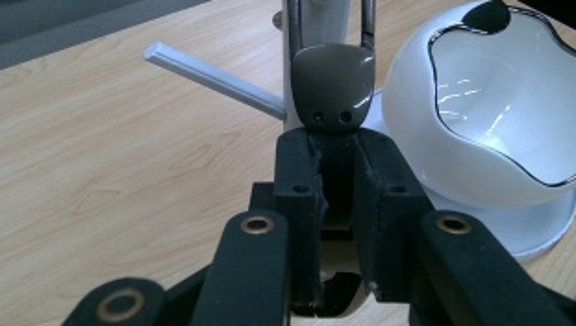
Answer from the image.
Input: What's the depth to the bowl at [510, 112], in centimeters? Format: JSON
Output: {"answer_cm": 29.1}
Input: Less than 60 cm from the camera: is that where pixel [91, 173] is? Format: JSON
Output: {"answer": true}
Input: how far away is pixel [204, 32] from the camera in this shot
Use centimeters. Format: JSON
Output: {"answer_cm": 40.6}
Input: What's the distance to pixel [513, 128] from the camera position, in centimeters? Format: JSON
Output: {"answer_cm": 28.9}
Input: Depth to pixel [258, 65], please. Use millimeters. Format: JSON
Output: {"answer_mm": 376}
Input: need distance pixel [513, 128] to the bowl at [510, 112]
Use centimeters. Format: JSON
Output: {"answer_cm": 1.3}
